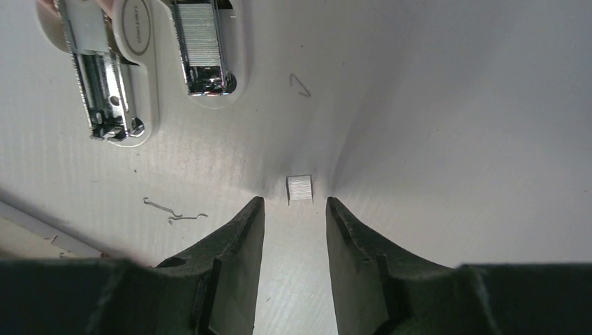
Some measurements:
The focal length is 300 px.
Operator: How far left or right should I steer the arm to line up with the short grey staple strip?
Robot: Probably 3 millimeters to the right.
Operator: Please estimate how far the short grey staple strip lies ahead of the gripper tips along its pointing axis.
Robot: 8 millimeters or so.
